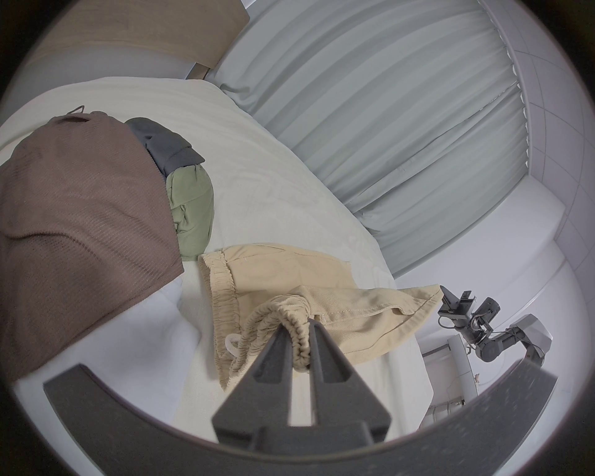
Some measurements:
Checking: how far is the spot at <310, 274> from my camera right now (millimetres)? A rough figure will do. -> 311
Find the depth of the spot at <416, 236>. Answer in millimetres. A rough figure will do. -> 1525
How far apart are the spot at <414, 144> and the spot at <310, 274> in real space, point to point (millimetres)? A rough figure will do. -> 1315
